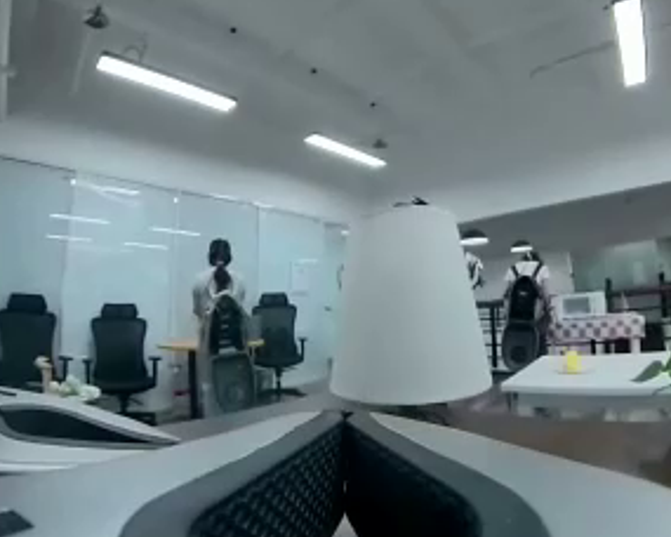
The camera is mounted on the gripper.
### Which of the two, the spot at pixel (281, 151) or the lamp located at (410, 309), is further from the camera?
spot at pixel (281, 151)

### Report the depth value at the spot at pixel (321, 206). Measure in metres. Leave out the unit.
5.05

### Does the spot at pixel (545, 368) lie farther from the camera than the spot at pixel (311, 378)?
No

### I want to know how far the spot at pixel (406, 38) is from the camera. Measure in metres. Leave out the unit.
3.14

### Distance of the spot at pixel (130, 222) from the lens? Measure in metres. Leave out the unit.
3.44

